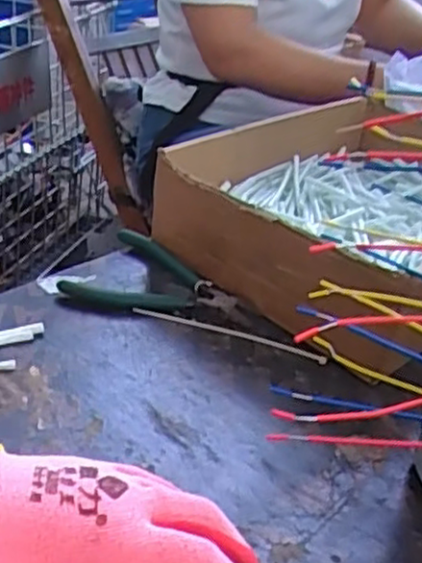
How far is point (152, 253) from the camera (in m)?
0.600
